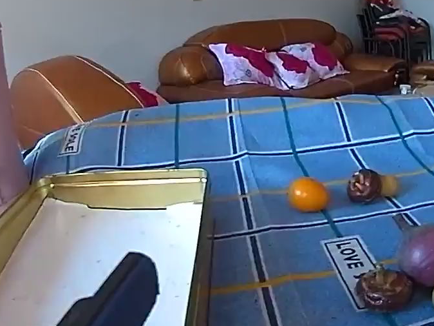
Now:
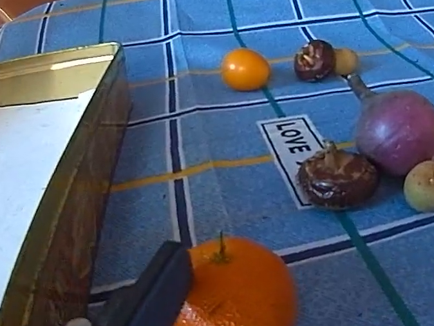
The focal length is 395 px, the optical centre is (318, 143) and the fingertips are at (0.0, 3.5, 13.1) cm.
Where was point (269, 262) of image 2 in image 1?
out of view
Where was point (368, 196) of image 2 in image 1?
[407, 302]
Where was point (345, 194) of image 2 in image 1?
[390, 302]
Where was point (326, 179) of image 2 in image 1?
[377, 291]
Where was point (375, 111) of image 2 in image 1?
[412, 242]
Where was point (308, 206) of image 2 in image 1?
[363, 309]
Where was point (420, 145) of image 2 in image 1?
out of view
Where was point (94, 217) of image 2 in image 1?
[205, 315]
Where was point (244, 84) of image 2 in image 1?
[308, 207]
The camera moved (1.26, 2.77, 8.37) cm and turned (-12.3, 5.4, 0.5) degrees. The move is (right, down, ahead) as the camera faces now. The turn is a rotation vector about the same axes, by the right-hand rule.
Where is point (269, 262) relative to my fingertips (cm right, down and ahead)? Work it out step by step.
Same point in image 1: out of view, so can't triangulate
Estimated depth ≈ 12.6 cm
Right of the camera = (x − centre x) × depth ÷ focal length = (269 − 318) × 12.6 ÷ 395 = -1.6 cm
Down from the camera = (y − centre y) × depth ÷ focal length = (262 − 143) × 12.6 ÷ 395 = 3.8 cm
From the fingertips = (right, down, depth) − fingertips = (-1.6, 3.8, 12.6) − (0.0, 3.5, 13.1) = (-1.6, 0.3, -0.5) cm
Is that point where the fingertips would close? yes
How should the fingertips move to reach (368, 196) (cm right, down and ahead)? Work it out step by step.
Same point in image 1: (407, 302)
Lens distortion: too large to triangulate
Estimated depth ≈ 19.8 cm
Right of the camera = (x − centre x) × depth ÷ focal length = (368 − 318) × 19.8 ÷ 395 = 2.5 cm
Down from the camera = (y − centre y) × depth ÷ focal length = (196 − 143) × 19.8 ÷ 395 = 2.7 cm
From the fingertips = (right, down, depth) − fingertips = (2.5, 2.7, 19.8) − (0.0, 3.5, 13.1) = (2.5, -0.8, 6.7) cm
Is that point where the fingertips would close? no
